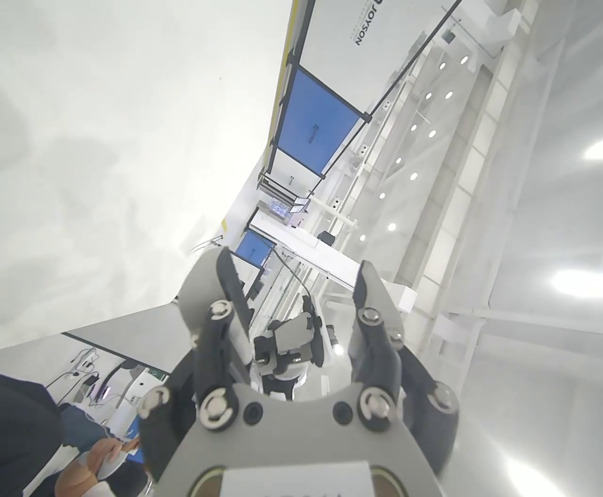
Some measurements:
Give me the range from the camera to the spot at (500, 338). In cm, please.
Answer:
268.7cm
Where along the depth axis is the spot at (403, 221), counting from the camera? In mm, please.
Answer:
4292mm
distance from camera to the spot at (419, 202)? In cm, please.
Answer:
417.0cm
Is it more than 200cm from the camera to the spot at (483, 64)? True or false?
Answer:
True
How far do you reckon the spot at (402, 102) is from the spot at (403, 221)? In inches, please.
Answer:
148.2in
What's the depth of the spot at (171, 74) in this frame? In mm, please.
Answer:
200mm
